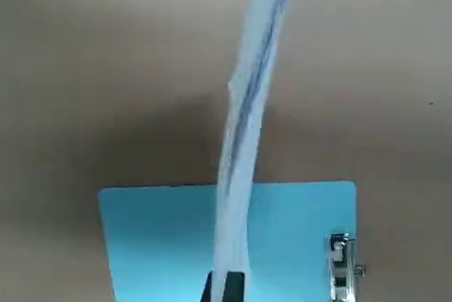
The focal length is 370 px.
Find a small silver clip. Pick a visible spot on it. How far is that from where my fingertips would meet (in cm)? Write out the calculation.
Where the fingertips would meet: at (228, 291), depth: about 15.6 cm
Small silver clip: at (344, 267), depth: about 43.2 cm
Forward = object depth - fingertip depth = 43.2 - 15.6 = 27.6 cm
Right of the fingertips: about 12.2 cm
Down from the fingertips: about 6.1 cm
Distance = sqrt(forward^2 + right^2 + down^2) = sqrt(27.6^2 + 12.2^2 + 6.1^2) = 30.8 cm
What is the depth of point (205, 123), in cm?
41.8
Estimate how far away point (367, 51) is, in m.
0.377
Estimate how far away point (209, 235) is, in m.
0.448
